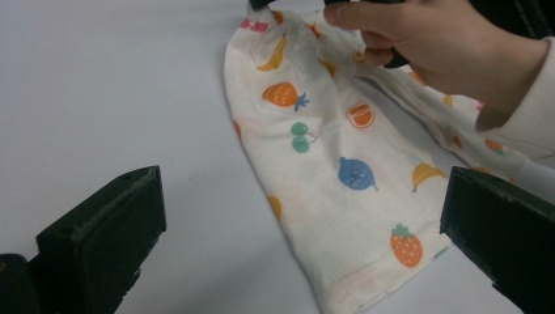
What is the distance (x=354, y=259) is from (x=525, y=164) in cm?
24.6

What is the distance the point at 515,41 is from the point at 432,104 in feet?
0.346

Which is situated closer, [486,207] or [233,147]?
[486,207]

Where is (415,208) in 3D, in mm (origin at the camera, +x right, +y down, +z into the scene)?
(104, 39, 213)

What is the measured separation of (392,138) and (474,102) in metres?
0.172

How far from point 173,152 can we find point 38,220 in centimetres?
7.8

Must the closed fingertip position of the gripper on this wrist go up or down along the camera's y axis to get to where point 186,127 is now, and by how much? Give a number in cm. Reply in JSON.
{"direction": "up", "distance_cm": 2.9}

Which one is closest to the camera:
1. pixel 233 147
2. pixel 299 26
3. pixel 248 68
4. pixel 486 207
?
pixel 486 207

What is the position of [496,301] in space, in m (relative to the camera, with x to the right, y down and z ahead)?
(0.146, 0.096, 0.187)

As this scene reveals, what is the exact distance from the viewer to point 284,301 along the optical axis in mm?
152

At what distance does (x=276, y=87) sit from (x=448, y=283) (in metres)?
0.195

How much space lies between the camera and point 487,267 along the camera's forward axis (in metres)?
0.073

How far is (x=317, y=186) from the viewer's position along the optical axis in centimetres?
20.0

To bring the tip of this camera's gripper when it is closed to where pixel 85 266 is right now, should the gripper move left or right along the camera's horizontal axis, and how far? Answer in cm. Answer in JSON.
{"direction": "left", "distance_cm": 4.5}

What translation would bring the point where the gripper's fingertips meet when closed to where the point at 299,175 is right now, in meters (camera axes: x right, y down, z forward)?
(0.006, 0.006, 0.088)

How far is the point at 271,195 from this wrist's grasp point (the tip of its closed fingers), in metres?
0.076

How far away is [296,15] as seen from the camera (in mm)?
319

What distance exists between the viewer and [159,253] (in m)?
0.150

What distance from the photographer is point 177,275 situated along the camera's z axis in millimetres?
146

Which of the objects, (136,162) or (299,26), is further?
(299,26)

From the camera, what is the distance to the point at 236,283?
0.151m

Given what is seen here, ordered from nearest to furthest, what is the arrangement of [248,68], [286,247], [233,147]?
[286,247] < [233,147] < [248,68]

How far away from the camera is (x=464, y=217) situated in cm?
8.0

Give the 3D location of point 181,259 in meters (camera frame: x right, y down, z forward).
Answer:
(-0.051, 0.055, 0.151)

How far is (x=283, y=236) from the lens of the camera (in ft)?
0.572

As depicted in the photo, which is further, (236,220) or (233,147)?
(233,147)

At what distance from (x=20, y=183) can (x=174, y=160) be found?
0.080 metres
